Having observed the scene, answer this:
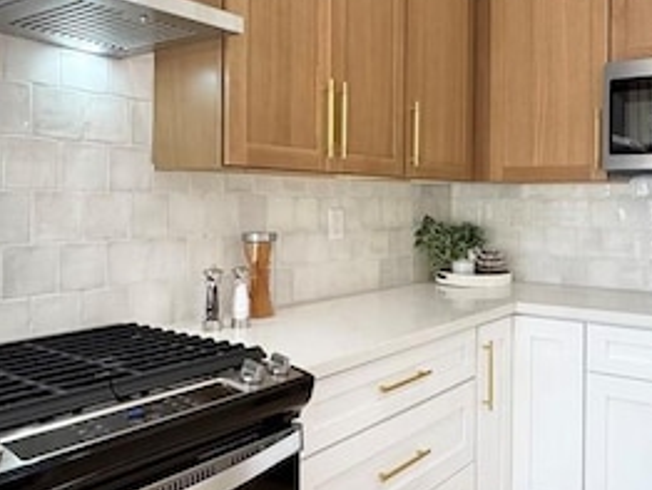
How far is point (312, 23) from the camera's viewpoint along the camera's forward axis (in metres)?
2.01

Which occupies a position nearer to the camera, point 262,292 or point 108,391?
point 108,391

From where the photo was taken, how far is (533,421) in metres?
2.47

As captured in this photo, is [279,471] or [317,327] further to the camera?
[317,327]

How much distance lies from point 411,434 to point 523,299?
809 mm

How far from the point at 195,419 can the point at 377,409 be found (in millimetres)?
699

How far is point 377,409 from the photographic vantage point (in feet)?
6.04

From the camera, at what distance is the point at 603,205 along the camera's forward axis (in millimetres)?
2825

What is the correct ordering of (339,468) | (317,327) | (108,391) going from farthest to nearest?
(317,327)
(339,468)
(108,391)

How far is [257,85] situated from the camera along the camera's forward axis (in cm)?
185

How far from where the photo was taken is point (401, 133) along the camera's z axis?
94.8 inches

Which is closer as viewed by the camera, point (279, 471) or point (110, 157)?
point (279, 471)

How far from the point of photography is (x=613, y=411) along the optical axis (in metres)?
2.26

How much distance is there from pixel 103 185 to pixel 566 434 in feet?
5.72

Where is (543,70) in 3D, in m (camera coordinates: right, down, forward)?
(0.90, -0.72, 2.65)

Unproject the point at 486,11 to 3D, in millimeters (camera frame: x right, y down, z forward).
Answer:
(701, -1010, 2804)

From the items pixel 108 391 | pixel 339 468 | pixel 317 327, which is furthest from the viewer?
pixel 317 327

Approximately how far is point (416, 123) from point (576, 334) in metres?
0.95

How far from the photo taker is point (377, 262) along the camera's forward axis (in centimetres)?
291

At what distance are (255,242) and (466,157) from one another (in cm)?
109

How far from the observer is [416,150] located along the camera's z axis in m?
2.48

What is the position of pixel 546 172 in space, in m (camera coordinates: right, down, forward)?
(0.90, -0.30, 2.66)

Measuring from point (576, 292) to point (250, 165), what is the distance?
158 centimetres
